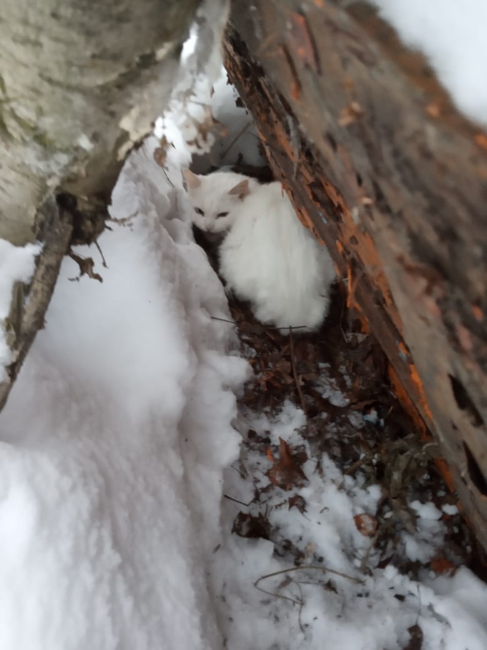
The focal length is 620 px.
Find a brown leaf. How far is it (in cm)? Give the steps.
Location: (286, 469)
Edge pixels: (281, 438), (289, 489)
Apparent size = √((289 - 281)² + (489 - 438)²) = 52 px
Actual size ≈ 6.7 cm
Depth = focal length × actual size / apparent size = 620 × 6.7 / 52 = 79.9 cm
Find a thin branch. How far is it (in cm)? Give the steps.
Location: (296, 374)
Edge pixels: (289, 328), (306, 419)
Apparent size = √((306 - 289)² + (419 - 328)²) = 93 px
Actual size ≈ 13.0 cm
Depth = focal length × actual size / apparent size = 620 × 13.0 / 93 = 86.7 cm
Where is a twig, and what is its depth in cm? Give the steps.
Location: (306, 568)
Edge pixels: (260, 575), (363, 581)
Apparent size = √((363 - 260)² + (581 - 575)²) = 103 px
Actual size ≈ 12.5 cm
Depth = focal length × actual size / apparent size = 620 × 12.5 / 103 = 75.2 cm
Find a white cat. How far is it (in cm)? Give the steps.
Location: (263, 249)
Edge pixels: (188, 169), (321, 323)
Apparent size = √((321 - 188)² + (323 - 169)²) = 203 px
Actual size ≈ 29.6 cm
Depth = focal length × actual size / apparent size = 620 × 29.6 / 203 = 90.4 cm
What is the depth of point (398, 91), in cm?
36.6
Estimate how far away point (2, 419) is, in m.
0.554
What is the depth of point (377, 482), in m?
0.807
